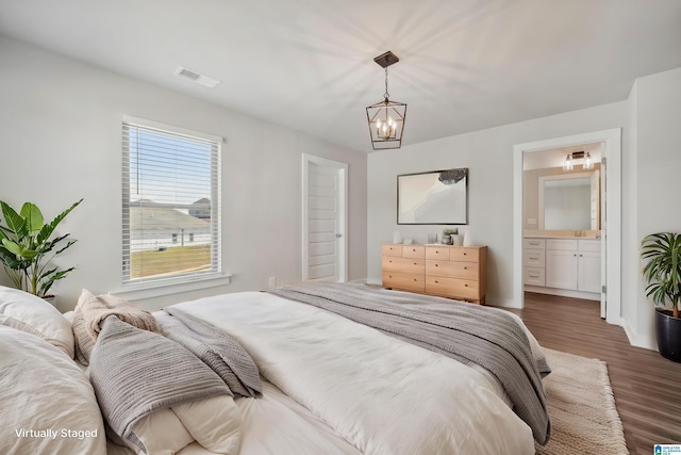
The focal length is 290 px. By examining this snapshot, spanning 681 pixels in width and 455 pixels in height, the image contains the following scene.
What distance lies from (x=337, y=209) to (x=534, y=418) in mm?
4210

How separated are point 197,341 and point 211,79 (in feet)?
8.48

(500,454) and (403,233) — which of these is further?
(403,233)

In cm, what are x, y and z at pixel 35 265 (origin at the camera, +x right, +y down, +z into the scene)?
(-221, 28, 212)

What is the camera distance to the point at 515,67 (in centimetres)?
257

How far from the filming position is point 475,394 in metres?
1.01

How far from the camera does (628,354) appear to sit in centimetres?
262

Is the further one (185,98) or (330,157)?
(330,157)

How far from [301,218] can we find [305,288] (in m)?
2.11

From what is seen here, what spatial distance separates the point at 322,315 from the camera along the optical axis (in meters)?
1.73

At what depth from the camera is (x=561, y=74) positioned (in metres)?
2.70

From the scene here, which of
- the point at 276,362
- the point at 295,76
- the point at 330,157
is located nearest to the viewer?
the point at 276,362

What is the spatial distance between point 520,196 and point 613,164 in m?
0.97

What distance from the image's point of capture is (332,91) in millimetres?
3061

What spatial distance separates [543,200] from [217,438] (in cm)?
639

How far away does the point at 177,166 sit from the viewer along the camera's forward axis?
3.20 metres

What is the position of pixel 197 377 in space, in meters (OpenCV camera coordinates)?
(-0.43, 0.45, 0.88)

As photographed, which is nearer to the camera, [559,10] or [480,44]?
[559,10]

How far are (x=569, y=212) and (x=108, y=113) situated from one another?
6832 millimetres

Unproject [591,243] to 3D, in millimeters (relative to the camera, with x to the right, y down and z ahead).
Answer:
(3932, 250, 4582)

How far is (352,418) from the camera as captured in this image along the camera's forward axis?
2.86 feet

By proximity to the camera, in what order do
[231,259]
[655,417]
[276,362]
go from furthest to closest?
[231,259] > [655,417] > [276,362]

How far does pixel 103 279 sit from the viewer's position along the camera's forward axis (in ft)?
8.80
